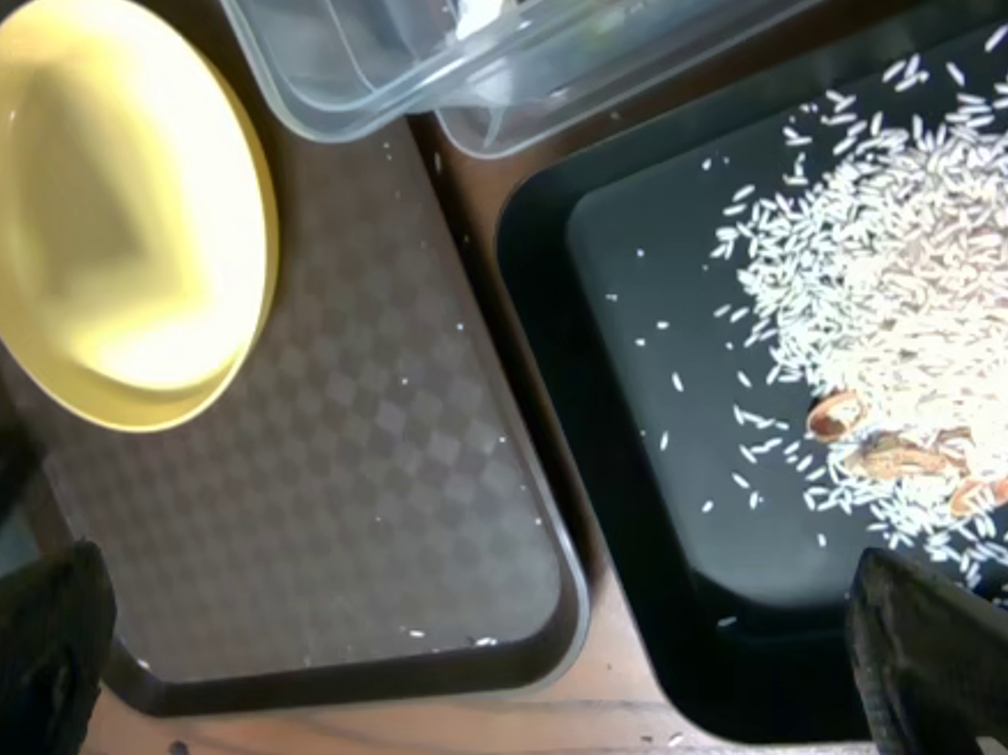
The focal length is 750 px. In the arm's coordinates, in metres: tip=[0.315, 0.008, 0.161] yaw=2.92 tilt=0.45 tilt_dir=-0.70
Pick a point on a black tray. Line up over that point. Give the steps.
Black tray: pixel (611, 222)
Going straight down, the gripper lands at: (675, 343)
Gap right in the image ≈ -0.023 m
Gap up in the image ≈ 0.039 m
Image right, in the arm's axes = (cos(yaw), sin(yaw)) = (cos(2.92), sin(2.92)) = (-0.976, 0.220)
Image up, in the arm's axes = (-sin(yaw), cos(yaw)) = (-0.220, -0.976)
Move = gap right × image right + gap up × image up = -0.023 × (-0.976, 0.220) + 0.039 × (-0.220, -0.976) = (0.014, -0.043) m
New position = tip + move = (0.315, 0.008) + (0.014, -0.043) = (0.329, -0.035) m
Length of the move = √(0.014² + (-0.043)²) = 0.045 m
Lined up before moving (within 0.02 m)? 0.045 ≥ 0.02, so no
